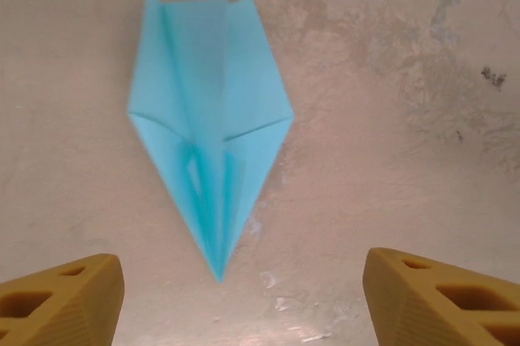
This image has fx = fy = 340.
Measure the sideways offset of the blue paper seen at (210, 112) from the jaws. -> left: 0.020 metres
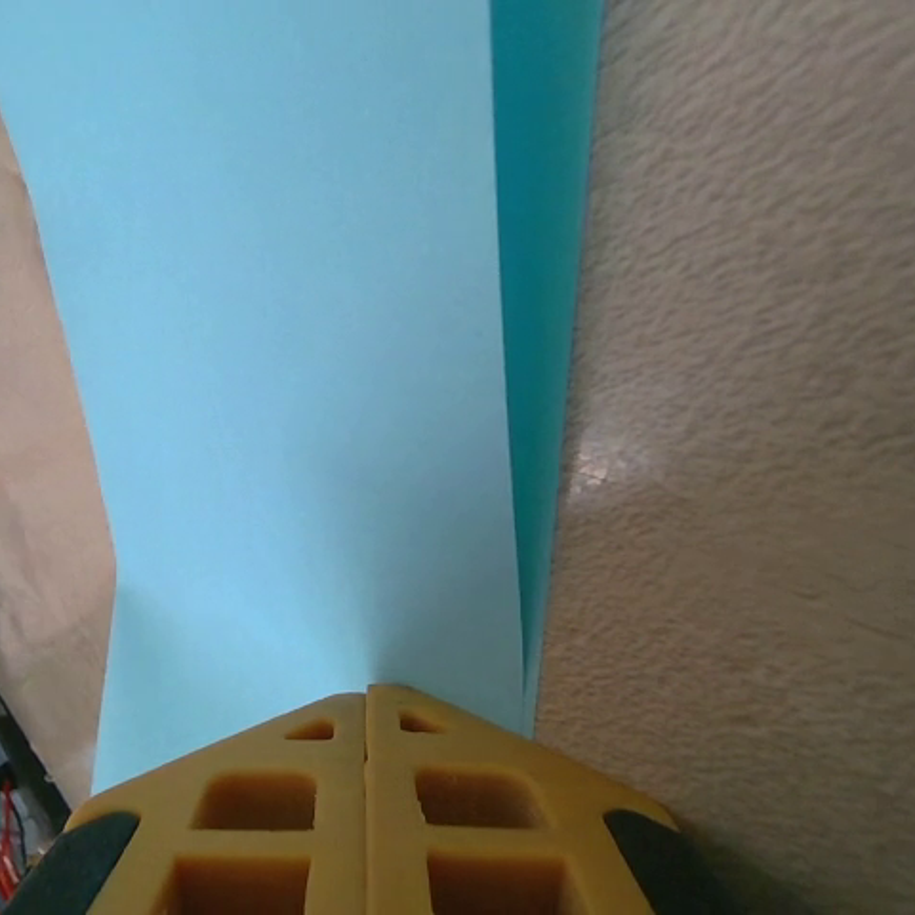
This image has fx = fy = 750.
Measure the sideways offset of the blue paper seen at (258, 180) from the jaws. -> left: 0.012 metres
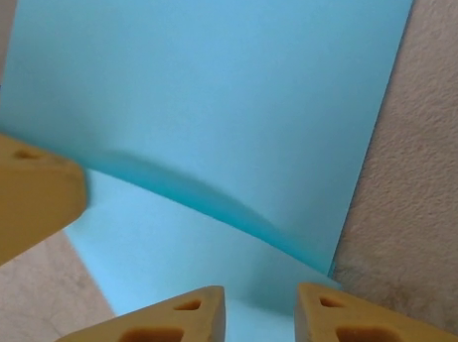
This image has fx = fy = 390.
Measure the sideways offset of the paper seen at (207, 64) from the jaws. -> left: 0.014 metres
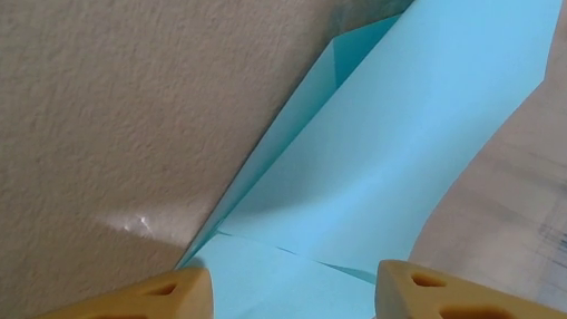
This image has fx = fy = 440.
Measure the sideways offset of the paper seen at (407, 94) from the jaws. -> right: 0.032 metres
